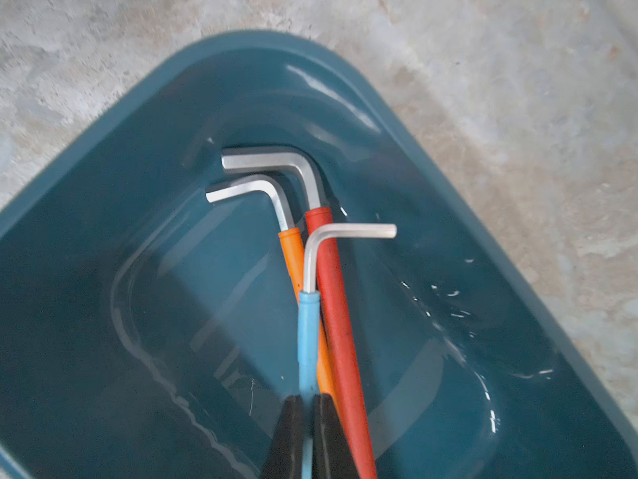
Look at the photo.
Input: What distance separates the orange-sleeved hex key near [292, 249] from the camera (centimetres)?
Output: 13.4
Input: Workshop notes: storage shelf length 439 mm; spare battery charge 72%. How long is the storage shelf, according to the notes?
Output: 439 mm
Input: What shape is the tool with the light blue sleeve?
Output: L-shaped, with a rounded bend
Input: From this vantage point, how far off is the red-sleeved hex key near [342, 331] (centimetres)?
Output: 12.9
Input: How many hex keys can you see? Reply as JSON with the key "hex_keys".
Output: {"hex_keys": 3}
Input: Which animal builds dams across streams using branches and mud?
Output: The beaver
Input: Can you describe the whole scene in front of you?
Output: I'm looking down into a dark teal-blue bin with rounded corners, resting on a mottled grey surface. Inside are hex keys with red, orange and light blue sleeves and bare metal bent ends. My dark gripper fingers are at the bottom edge, by the light blue one.
